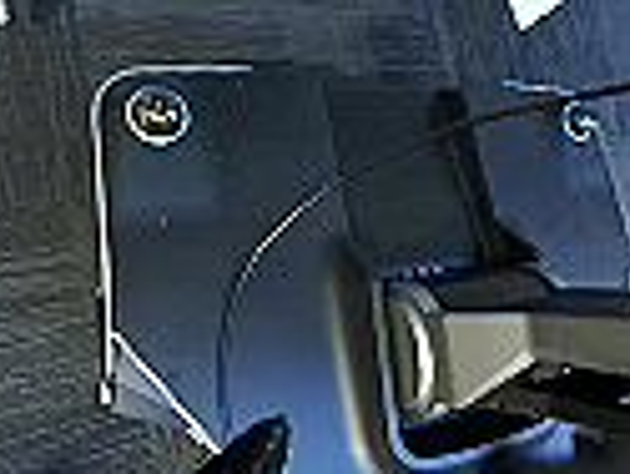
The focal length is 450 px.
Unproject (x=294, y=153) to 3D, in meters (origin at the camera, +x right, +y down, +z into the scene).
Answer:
(-0.020, -0.087, 0.479)

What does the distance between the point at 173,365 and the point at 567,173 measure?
0.545 metres

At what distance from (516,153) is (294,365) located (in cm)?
39.8

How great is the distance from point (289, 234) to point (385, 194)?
146 mm

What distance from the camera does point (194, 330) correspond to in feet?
1.325

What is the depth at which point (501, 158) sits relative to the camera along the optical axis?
568 millimetres

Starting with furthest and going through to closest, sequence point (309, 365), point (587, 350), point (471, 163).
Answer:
point (471, 163) > point (309, 365) > point (587, 350)

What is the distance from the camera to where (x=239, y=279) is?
1.396 ft

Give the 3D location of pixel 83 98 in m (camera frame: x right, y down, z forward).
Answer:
(-0.338, -0.203, 0.690)

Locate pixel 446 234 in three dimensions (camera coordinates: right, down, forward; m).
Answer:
(0.161, -0.003, 0.544)

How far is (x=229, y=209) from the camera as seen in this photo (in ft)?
1.450

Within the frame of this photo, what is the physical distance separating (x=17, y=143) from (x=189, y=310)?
0.436 m

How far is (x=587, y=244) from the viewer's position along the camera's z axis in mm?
578

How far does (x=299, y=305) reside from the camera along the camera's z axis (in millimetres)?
435

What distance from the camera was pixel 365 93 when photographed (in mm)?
579

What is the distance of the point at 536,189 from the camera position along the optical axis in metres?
0.574

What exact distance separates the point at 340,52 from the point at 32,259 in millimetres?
600

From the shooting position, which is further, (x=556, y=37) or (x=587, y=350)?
(x=556, y=37)

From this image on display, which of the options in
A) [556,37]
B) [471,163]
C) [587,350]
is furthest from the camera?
[556,37]

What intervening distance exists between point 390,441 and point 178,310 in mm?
225

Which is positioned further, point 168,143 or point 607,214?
point 607,214

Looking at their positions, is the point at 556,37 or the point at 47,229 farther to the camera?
the point at 556,37

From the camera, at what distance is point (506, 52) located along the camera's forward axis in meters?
0.971
